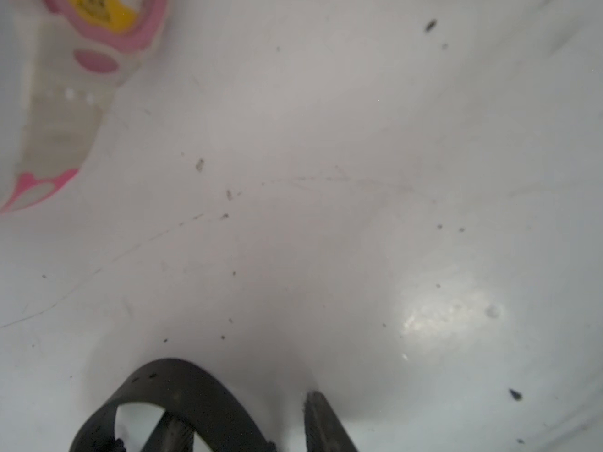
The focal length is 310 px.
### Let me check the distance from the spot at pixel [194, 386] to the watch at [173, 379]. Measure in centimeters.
Best guess: 0.7 cm.

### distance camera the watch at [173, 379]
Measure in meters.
Its depth is about 0.087 m.

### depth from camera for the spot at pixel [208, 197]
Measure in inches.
The depth is 3.1 in.

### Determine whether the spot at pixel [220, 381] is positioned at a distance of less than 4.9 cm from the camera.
no

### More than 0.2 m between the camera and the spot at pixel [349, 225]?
no

